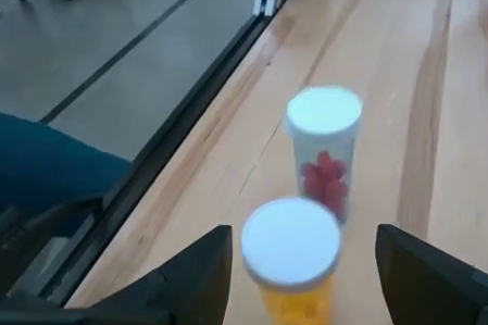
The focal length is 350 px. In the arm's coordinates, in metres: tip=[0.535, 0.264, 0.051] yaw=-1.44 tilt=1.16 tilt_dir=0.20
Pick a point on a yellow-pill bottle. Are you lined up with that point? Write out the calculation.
Yellow-pill bottle: at (290, 272)
Spot straight below the gripper: (296, 235)
Offset right in the picture ≈ -0.001 m
Offset up in the picture ≈ -0.021 m
Picture right, in the arm's axes = (cos(yaw), sin(yaw)) = (cos(-1.44), sin(-1.44)) = (0.130, -0.991)
Picture up, in the arm's axes = (-sin(yaw), cos(yaw)) = (0.991, 0.130)
Move = offset right * picture right + offset up * picture up = -0.001 * (0.130, -0.991) + (-0.021) * (0.991, 0.130) = (-0.021, -0.002) m
New position = tip + move = (0.535, 0.264) + (-0.021, -0.002) = (0.514, 0.262) m
Distance to move = sqrt((-0.021)^2 + (-0.002)^2) = 0.021 m
Lined up (within 0.02 m)? 0.021 >= 0.02, so no
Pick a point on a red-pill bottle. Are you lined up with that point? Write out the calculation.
Red-pill bottle: at (324, 151)
Spot straight below the gripper: (296, 235)
Offset right in the picture ≈ 0.013 m
Offset up in the picture ≈ 0.028 m
Picture right, in the arm's axes = (cos(yaw), sin(yaw)) = (cos(-1.44), sin(-1.44)) = (0.130, -0.991)
Picture up, in the arm's axes = (-sin(yaw), cos(yaw)) = (0.991, 0.130)
Move = offset right * picture right + offset up * picture up = 0.013 * (0.130, -0.991) + 0.028 * (0.991, 0.130) = (0.029, -0.009) m
New position = tip + move = (0.535, 0.264) + (0.029, -0.009) = (0.564, 0.255) m
Distance to move = sqrt(0.029^2 + (-0.009)^2) = 0.030 m
Lined up (within 0.02 m)? 0.030 >= 0.02, so no
